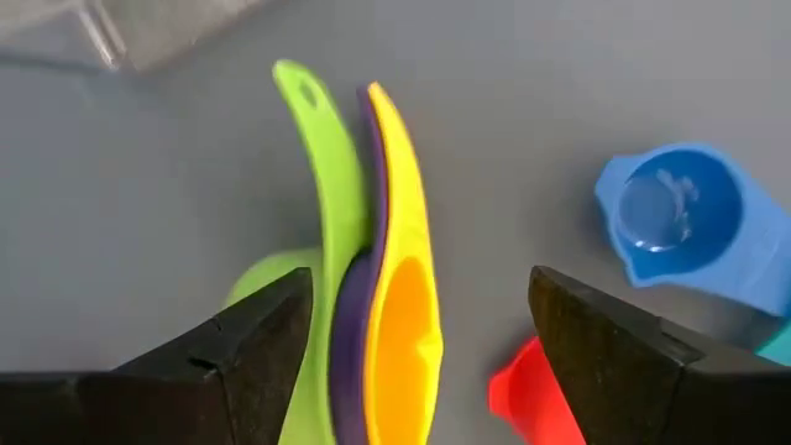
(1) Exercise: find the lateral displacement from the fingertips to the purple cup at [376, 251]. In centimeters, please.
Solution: left by 1.7 centimeters
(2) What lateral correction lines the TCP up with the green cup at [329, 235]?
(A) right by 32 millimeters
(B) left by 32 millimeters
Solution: B
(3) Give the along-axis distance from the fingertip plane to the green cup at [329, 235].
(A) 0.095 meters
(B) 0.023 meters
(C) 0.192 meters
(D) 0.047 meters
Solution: B
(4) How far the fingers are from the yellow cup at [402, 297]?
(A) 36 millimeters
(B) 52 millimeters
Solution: A
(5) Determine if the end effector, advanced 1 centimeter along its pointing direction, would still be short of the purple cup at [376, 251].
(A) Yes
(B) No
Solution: A
